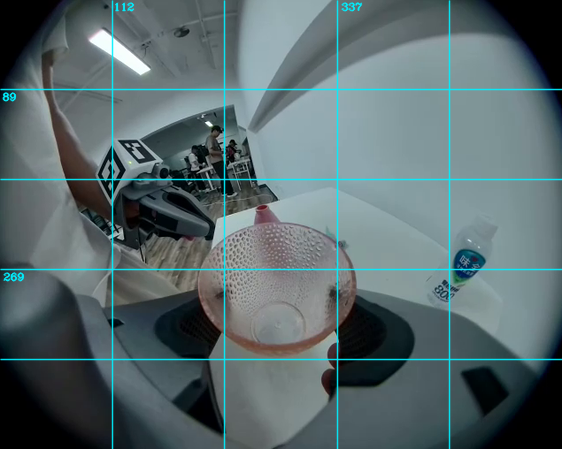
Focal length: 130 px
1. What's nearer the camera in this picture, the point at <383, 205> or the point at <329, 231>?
point at <329, 231>
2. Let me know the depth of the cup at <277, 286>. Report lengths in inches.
3.9
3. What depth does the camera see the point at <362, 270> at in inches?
10.1
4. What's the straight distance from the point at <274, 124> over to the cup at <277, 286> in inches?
70.9
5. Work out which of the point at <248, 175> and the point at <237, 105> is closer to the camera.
point at <237, 105>
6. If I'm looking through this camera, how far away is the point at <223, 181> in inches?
122.3
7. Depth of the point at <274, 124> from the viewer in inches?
55.0
